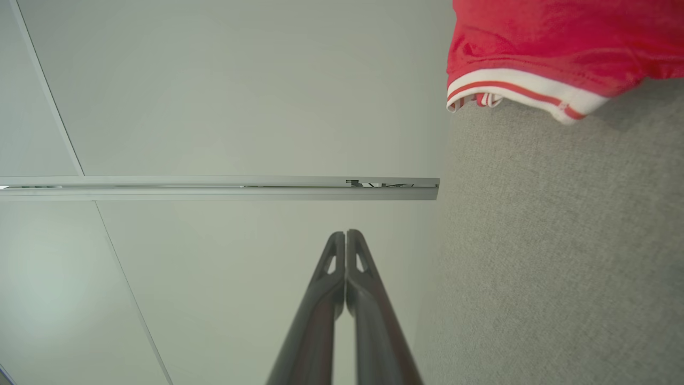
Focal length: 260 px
Q: Estimate, in the real 3D scene, the distance from the point at (170, 30) to the point at (555, 49).
A: 75.7 centimeters
B: 120.2 centimeters
A: A
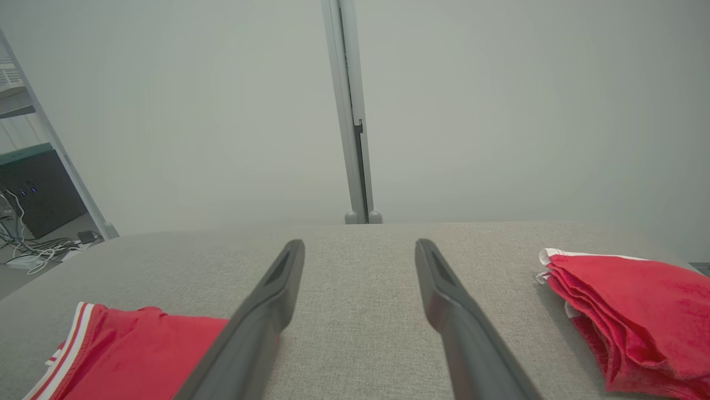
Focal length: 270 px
Q: Estimate, in the real 3D scene, the distance from the point at (443, 63) to the point at (50, 205).
A: 81.6 centimeters
B: 222.7 centimeters
C: 134.8 centimeters
A: B
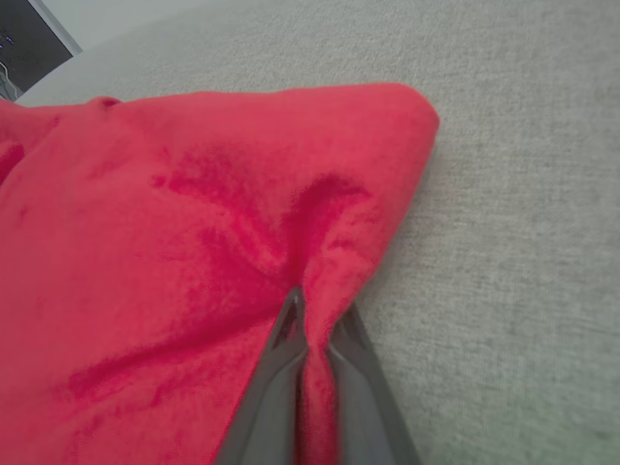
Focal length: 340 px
Q: Estimate, in the real 3D scene, the distance from the point at (528, 189) to the point at (562, 443).
A: 0.7 centimeters
B: 1.5 centimeters
C: 5.8 centimeters
D: 2.9 centimeters
A: C
